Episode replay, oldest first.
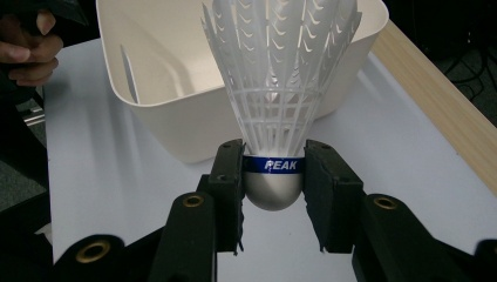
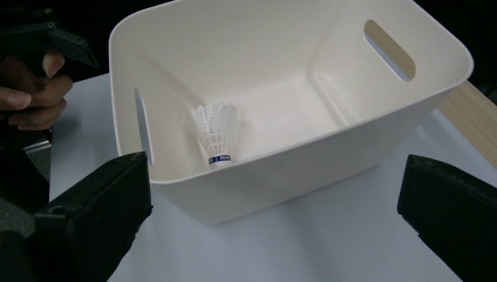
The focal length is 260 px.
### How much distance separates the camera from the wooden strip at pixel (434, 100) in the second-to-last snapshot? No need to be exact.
~40 cm.

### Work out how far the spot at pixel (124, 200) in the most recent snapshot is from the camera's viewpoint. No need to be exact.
~7 cm.

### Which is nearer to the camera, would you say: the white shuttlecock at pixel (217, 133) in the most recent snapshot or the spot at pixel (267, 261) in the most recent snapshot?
The spot at pixel (267, 261) in the most recent snapshot.

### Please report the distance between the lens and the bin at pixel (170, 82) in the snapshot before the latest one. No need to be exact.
~38 cm.

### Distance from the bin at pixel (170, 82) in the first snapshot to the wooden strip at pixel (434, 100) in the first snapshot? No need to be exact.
~41 cm.

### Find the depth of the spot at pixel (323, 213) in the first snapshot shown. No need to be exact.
~8 cm.

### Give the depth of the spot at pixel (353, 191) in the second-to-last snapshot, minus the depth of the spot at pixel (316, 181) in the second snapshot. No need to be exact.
-18 cm.

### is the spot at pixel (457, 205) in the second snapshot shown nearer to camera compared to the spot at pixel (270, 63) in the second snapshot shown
Yes.

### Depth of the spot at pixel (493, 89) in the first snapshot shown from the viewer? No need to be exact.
~128 cm.

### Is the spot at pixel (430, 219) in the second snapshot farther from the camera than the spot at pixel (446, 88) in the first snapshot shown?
No.

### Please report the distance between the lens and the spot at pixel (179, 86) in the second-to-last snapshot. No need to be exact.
~38 cm.

